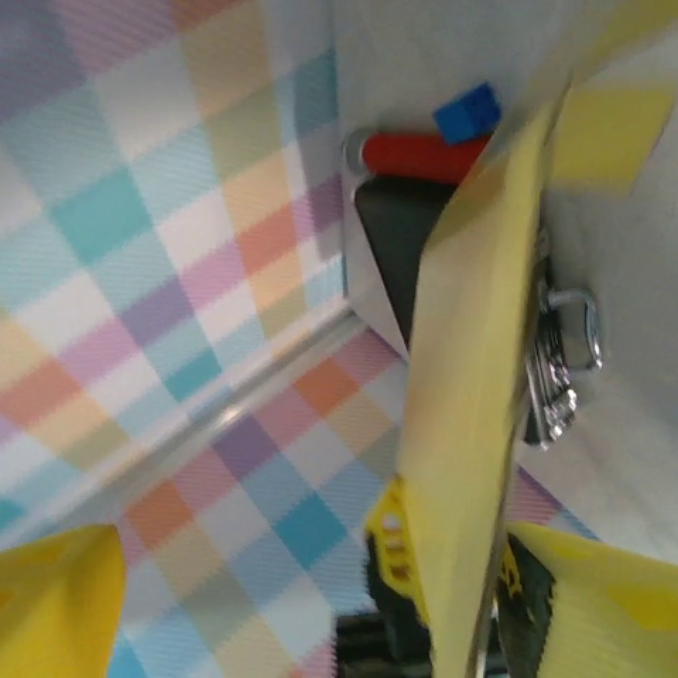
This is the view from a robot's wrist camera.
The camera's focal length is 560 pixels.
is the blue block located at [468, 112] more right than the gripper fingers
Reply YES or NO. YES
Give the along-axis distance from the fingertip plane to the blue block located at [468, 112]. 41.3 centimetres along the approach axis.
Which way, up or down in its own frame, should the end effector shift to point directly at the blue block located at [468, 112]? Shift up.
